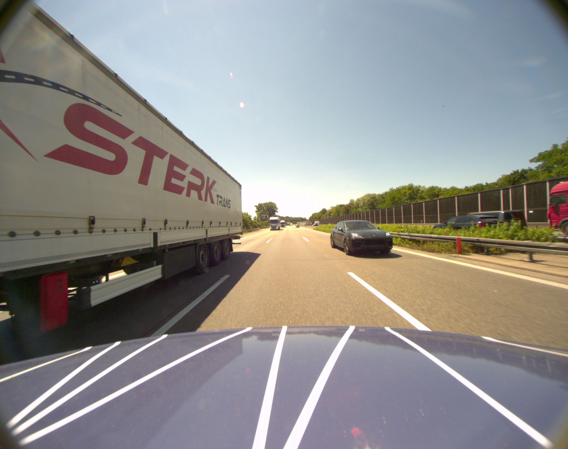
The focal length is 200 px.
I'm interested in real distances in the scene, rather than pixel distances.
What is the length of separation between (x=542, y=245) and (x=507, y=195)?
26948 mm

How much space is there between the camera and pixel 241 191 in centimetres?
1207

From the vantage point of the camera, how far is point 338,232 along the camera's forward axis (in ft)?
42.5

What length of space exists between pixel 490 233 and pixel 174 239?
44.8 ft

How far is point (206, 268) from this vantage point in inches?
274

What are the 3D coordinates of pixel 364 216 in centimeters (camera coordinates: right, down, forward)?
(2980, -394, 7440)

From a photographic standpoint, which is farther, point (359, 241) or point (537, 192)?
point (537, 192)

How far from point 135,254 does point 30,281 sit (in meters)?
1.42

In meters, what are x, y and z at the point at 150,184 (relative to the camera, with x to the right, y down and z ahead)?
(-2.71, -0.85, 4.00)

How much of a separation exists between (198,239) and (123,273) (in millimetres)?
2399

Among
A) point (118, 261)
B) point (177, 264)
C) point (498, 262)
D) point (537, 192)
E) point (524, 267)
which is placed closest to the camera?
point (118, 261)

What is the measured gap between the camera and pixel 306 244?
17.5 meters

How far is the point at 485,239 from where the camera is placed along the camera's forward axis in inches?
308

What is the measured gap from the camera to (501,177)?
55.9 meters

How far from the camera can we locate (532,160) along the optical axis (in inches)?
1102

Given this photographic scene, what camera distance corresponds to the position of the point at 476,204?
30.0m

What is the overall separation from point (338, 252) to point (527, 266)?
23.4 feet

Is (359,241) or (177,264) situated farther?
(359,241)

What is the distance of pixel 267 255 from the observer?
426 inches

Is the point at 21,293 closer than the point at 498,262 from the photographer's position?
Yes

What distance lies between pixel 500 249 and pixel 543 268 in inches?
40.8

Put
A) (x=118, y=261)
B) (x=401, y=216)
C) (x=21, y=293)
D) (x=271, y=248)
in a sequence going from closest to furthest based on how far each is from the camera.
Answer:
(x=21, y=293), (x=118, y=261), (x=271, y=248), (x=401, y=216)

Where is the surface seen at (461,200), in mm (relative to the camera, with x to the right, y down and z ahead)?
(28854, -4366, 32605)
